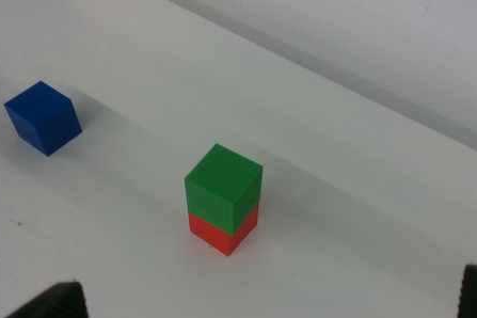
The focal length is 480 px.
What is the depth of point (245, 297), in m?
0.457
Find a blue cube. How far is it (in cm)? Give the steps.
Location: (40, 110)
Edges: (19, 134), (71, 101)
Size in pixels = sqrt((71 - 19)**2 + (134 - 101)**2) = 62 px
Actual size ~ 6.9 cm
Depth = focal length * actual size / size in pixels = 480 * 6.9 / 62 = 53.4 cm
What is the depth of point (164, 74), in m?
0.629
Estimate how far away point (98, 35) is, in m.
0.663
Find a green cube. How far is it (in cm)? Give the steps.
Location: (222, 181)
Edges: (204, 220), (241, 155)
Size in pixels = sqrt((241 - 204)**2 + (220 - 155)**2) = 75 px
Actual size ~ 7.1 cm
Depth = focal length * actual size / size in pixels = 480 * 7.1 / 75 = 45.4 cm
